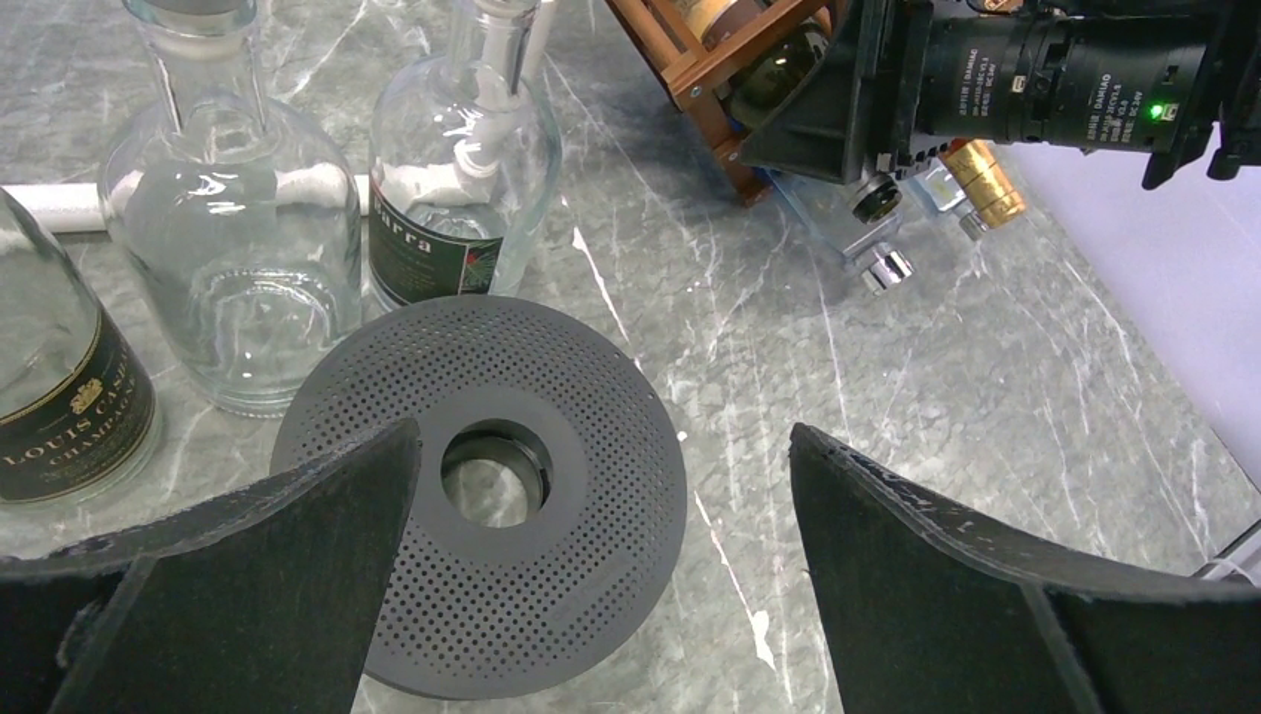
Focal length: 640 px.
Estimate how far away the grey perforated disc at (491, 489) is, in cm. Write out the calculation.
Real span ≈ 19.6 cm
Edges: (406, 308), (578, 673)
Span in the image = √((578 − 406)² + (673 − 308)²) = 403 px
Distance from the camera = focal length × real span / span in the image = 640 × 19.6 / 403 = 31.1 cm
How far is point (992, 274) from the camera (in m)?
0.648
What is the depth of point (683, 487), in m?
0.342
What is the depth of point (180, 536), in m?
0.080
